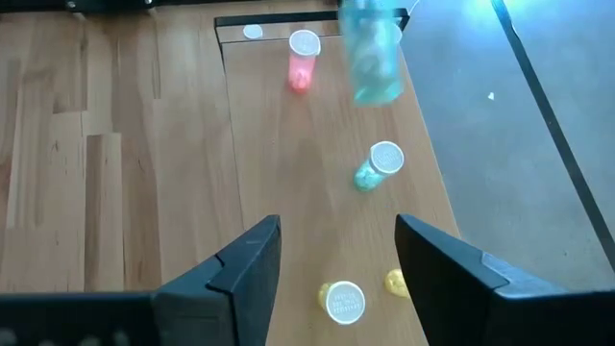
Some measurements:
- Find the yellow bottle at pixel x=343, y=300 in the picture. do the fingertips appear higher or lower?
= higher
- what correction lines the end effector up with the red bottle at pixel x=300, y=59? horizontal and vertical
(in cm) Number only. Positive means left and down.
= (2.3, -5.3)
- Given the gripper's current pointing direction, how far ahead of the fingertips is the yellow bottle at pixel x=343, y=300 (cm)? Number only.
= 6.5
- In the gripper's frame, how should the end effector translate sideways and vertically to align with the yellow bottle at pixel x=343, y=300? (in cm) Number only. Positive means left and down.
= (-0.9, 9.4)
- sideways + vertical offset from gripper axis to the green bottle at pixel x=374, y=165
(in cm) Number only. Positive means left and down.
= (-3.5, 2.3)
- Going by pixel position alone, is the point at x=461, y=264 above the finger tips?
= nope
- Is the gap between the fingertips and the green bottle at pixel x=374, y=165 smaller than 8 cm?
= nope
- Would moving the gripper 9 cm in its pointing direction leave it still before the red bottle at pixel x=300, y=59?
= yep
